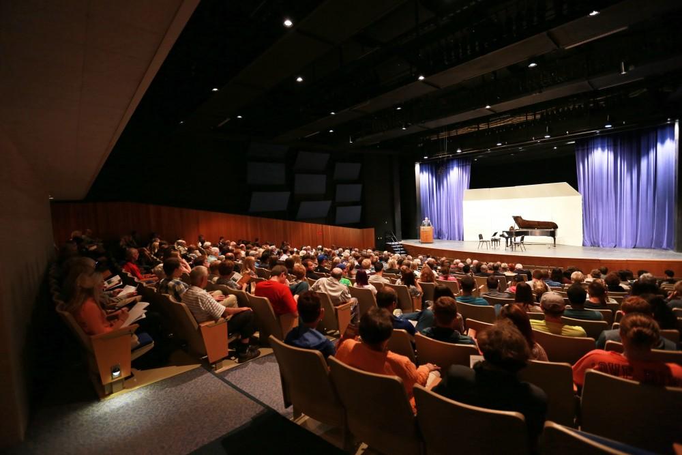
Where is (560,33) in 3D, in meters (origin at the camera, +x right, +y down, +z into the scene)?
(3.92, -3.47, 6.08)

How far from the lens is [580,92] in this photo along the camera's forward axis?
9172 mm

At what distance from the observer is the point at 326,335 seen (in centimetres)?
475

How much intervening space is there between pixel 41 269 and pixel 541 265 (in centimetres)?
1290

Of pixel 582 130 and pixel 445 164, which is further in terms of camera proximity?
pixel 445 164

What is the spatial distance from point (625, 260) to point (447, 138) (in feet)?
26.9

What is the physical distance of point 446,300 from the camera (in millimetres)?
2475

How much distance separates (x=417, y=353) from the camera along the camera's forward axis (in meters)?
2.73

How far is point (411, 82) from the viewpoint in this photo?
816 centimetres

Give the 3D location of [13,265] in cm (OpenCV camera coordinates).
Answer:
(-302, 35, 313)

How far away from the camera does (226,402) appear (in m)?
2.96

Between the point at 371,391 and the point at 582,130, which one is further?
the point at 582,130

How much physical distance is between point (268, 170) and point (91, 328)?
11.5 meters

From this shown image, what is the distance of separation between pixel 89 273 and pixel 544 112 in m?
13.8

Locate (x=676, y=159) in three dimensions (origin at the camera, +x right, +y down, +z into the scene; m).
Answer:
(10.43, -2.12, 10.55)

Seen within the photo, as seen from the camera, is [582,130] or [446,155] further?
[446,155]

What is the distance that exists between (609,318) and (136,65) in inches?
201

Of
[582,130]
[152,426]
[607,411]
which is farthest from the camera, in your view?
[582,130]

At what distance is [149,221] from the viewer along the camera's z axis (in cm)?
1102

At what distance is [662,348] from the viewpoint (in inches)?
93.0

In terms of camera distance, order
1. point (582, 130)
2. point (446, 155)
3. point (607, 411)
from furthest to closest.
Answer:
point (446, 155), point (582, 130), point (607, 411)

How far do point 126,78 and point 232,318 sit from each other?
2.62 m

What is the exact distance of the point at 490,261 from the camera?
1248 centimetres
